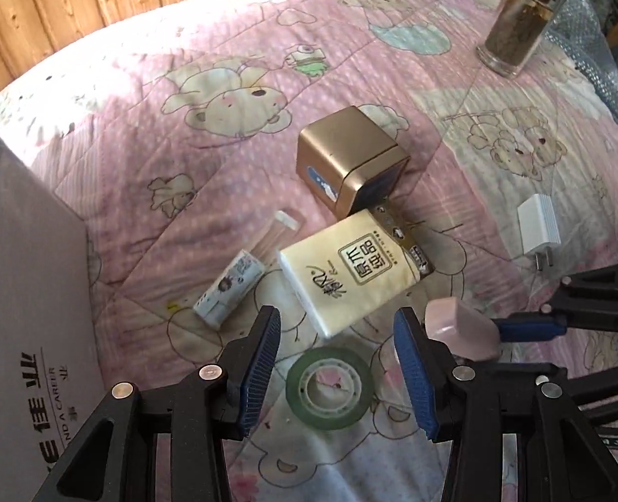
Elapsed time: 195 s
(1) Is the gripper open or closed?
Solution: It's open.
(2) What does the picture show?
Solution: It shows a robot's view of a patterned quilt holding a tissue pack, a roll of green tape, a gold box, a white plug and other small items.
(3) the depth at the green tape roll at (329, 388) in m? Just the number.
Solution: 0.157
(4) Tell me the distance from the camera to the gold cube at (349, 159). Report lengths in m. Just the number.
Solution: 0.159
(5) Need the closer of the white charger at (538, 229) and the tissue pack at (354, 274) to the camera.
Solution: tissue pack
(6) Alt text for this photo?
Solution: Black gripper jaws over small household items scattered on a pink cartoon-print quilt.
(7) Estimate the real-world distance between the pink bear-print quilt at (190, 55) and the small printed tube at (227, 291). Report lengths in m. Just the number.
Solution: 0.245
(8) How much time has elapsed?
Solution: 195 seconds have elapsed.
